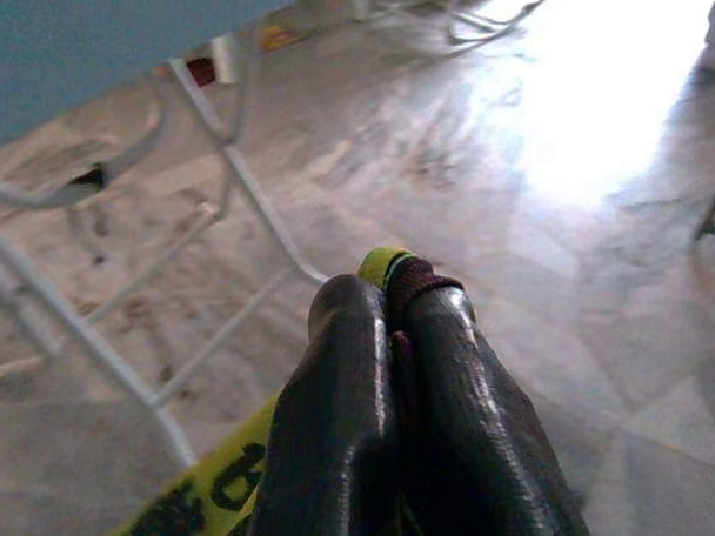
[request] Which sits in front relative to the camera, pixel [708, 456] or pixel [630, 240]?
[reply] pixel [708, 456]
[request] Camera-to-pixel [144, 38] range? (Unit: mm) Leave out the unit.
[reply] 157
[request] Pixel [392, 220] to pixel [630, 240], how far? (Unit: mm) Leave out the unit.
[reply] 518
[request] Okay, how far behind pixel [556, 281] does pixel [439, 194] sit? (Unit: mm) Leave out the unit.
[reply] 180
